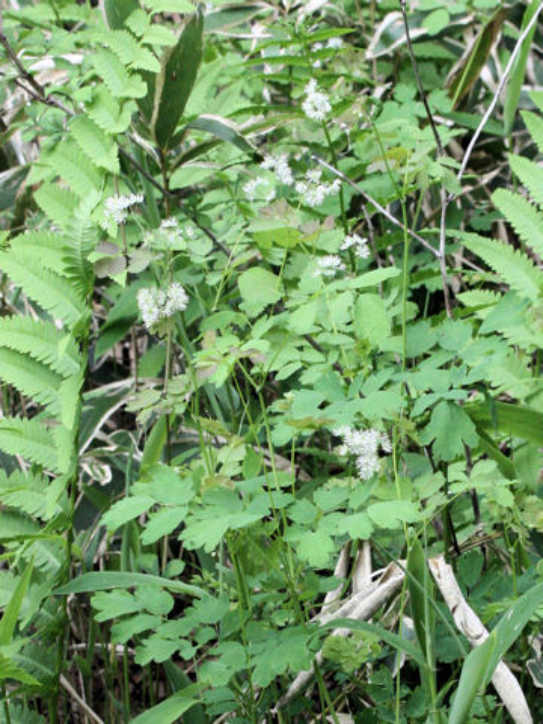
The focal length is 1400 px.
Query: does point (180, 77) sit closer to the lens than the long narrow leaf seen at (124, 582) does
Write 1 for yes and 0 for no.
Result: 0
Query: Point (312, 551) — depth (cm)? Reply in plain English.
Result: The z-distance from the camera to point (312, 551) is 128.1 cm.
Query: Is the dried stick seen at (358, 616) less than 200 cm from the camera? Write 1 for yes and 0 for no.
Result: 1
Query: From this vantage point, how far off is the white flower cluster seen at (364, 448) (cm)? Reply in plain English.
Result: The distance from the camera to the white flower cluster seen at (364, 448) is 132.9 cm.
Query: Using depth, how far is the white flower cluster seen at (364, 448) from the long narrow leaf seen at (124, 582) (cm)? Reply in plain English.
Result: The long narrow leaf seen at (124, 582) lies at a distance from the white flower cluster seen at (364, 448) of about 28.8 cm.
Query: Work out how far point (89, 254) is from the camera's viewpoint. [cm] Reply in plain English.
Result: The estimated depth of point (89, 254) from the camera is 146.6 cm.
